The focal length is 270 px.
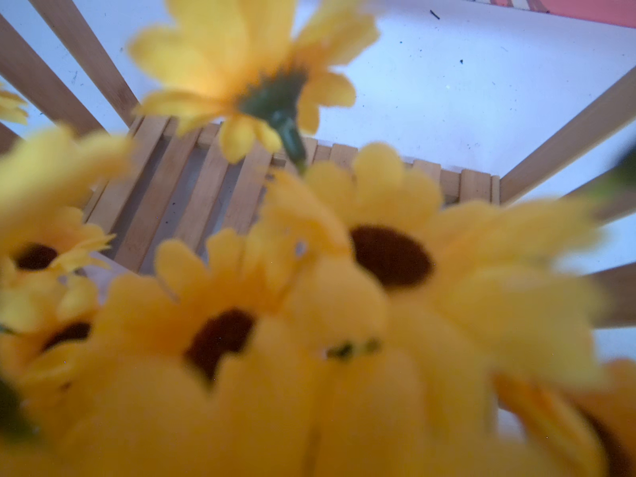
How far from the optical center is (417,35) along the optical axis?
283 millimetres

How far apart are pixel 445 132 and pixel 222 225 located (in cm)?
20.2

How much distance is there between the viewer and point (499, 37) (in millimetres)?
286

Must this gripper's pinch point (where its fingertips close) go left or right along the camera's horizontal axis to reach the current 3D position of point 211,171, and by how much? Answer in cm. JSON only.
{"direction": "left", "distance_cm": 7.4}

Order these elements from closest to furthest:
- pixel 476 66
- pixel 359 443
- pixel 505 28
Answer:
1. pixel 359 443
2. pixel 476 66
3. pixel 505 28

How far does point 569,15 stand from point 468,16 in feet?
0.408

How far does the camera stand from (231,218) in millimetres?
184

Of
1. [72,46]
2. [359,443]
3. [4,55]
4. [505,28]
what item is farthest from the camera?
[505,28]

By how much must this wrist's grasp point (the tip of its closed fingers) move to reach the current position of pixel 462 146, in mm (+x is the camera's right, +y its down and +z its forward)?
(128, -123, 142)

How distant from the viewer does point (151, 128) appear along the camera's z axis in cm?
20.8

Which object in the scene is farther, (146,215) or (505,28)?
(505,28)

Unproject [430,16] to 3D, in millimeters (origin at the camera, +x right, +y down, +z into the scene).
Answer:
(118, -219, 294)

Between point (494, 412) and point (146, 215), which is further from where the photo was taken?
point (146, 215)

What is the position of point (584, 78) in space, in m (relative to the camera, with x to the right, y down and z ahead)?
(0.245, -0.138, 0.270)

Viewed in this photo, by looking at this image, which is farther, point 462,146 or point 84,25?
point 462,146

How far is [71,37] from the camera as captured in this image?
0.491ft

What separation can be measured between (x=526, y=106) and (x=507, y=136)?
1.56 inches

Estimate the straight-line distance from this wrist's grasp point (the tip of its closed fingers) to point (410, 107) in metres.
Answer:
0.241

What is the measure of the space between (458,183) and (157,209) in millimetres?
220

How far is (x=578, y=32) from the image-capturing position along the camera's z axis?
0.292 meters

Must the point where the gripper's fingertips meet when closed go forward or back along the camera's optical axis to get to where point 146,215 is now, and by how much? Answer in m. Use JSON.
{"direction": "forward", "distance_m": 0.085}

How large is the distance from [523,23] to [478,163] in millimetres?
182

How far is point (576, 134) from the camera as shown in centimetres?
14.7

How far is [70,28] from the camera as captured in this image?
0.148 meters

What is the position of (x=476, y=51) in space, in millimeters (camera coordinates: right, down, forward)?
(155, -173, 278)

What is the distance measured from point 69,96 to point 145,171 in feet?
0.191

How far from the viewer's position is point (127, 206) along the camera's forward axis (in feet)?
0.604
